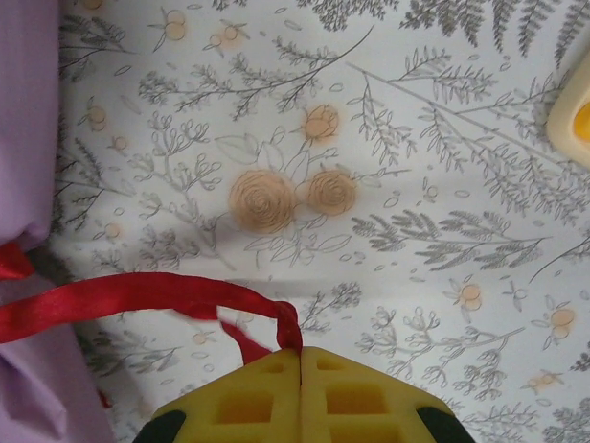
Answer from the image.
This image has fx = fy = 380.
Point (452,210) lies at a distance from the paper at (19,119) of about 21.6 cm.
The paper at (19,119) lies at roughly 15.3 cm from the camera.
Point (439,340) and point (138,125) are 22.5 cm apart.
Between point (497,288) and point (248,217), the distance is 15.6 cm.
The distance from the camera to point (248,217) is 22.4 cm.
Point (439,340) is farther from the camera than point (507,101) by 3.9 cm.
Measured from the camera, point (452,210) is 21.4 cm away.
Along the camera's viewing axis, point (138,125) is 21.5 cm out.
